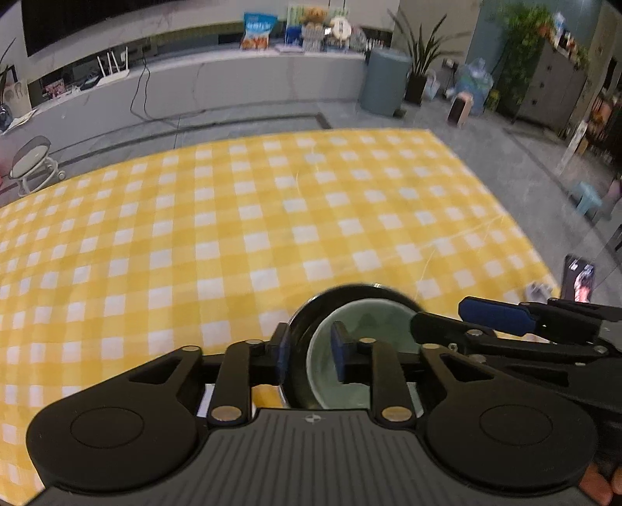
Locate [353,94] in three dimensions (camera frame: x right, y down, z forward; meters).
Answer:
(0.262, -1.037, 1.601)

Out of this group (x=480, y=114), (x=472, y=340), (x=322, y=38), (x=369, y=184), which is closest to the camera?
(x=472, y=340)

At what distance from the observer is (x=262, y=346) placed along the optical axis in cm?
10.3

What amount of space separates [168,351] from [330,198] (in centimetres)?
30.4

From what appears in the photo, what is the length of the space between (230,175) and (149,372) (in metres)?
0.413

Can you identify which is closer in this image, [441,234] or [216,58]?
[441,234]

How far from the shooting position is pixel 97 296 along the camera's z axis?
0.956 feet

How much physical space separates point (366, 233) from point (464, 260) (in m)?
0.151

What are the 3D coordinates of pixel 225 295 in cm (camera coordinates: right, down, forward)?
(-9.6, 3.9, 31.5)

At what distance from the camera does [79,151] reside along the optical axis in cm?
117.4

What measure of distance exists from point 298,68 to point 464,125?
1195 millimetres

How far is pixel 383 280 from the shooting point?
1.139 ft

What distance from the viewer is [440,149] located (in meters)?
0.574

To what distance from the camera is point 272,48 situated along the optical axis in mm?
1389

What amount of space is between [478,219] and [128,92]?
5.533 feet

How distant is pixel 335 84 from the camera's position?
1.526 m

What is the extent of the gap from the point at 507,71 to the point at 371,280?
276.2 centimetres

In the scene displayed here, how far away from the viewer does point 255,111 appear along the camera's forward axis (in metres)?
1.442

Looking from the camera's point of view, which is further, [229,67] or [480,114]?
[480,114]

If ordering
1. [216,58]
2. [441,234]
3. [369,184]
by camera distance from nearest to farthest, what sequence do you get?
1. [441,234]
2. [369,184]
3. [216,58]

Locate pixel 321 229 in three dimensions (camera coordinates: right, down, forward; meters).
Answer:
(0.013, -0.042, 0.389)

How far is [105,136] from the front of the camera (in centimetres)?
126.5

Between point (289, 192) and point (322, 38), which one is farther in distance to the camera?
point (322, 38)
